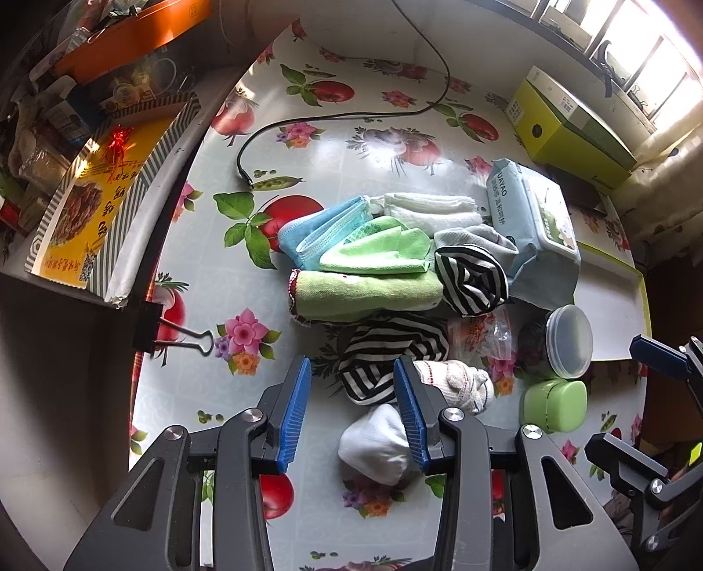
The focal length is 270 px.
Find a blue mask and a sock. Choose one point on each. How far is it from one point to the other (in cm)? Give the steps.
Blue mask: pixel (308, 236), depth ≈ 22.3 cm
Sock: pixel (374, 445), depth ≈ 17.6 cm
Gap in the image plane ≈ 16.7 cm
Depth gap = 22.3 − 17.6 = 4.7 cm
Distance = √(gap in the image plane² + depth gap²) = √(16.7² + 4.7²) = 17.3 cm
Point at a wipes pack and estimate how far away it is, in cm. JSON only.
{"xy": [528, 207], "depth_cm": 22.2}
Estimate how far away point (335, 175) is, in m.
0.278
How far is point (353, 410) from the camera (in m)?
0.214
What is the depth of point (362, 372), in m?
0.208
